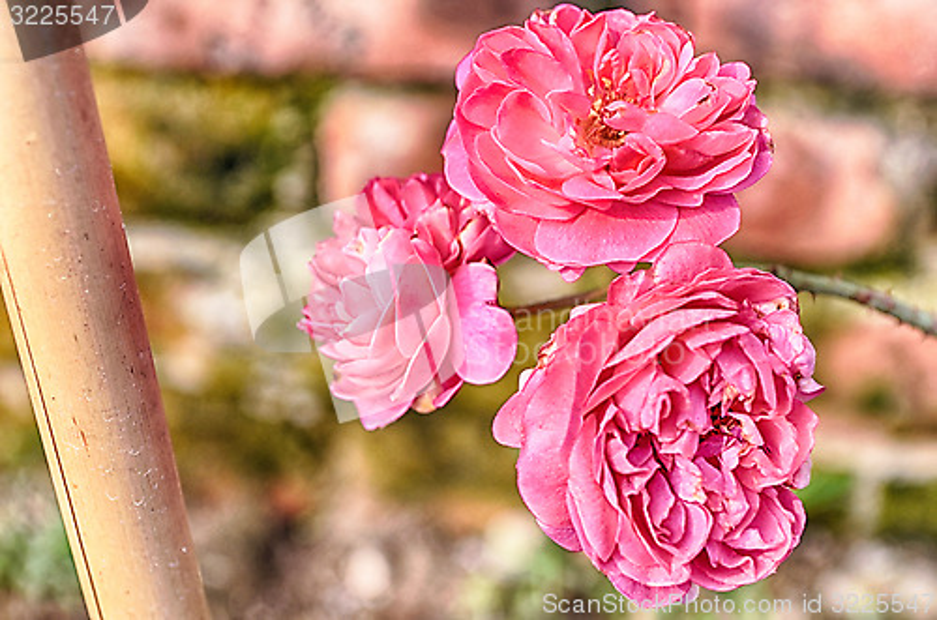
Give the depth of the pink rose seen at 671,428 relative to the camera.
[1] 29.1 centimetres
[2] 44.7 centimetres
[3] 12.3 centimetres
[4] 19.0 centimetres

1

What's the range from the camera to the point at 557,444?
[1] 4.7 centimetres
[2] 15.8 centimetres
[3] 8.6 centimetres
[4] 29.0 centimetres

4

Give an estimate of the distance between the pink rose seen at 671,428 and the point at 371,311.
[1] 7.0 centimetres
[2] 3.8 centimetres

1

Length of the straight line joining the point at 557,444 and the point at 666,480?
[1] 2.5 centimetres
[2] 4.5 centimetres
[3] 0.8 centimetres
[4] 1.4 centimetres

1

Looking at this photo, is the point at 371,311 or the point at 6,62 farther from where the picture was taken?
[1] the point at 6,62
[2] the point at 371,311

2

